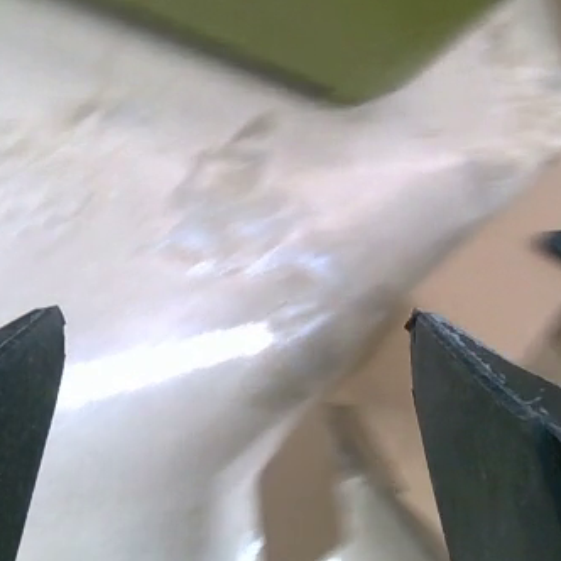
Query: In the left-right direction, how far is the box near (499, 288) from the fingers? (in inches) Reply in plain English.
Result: To be in line with the box near (499, 288), the fingertips should slide 4.2 in to the right.
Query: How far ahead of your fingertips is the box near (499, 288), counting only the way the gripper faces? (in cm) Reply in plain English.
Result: The forward distance from the fingertips along the gripper's pointing direction to the box near (499, 288) is 8.3 cm.
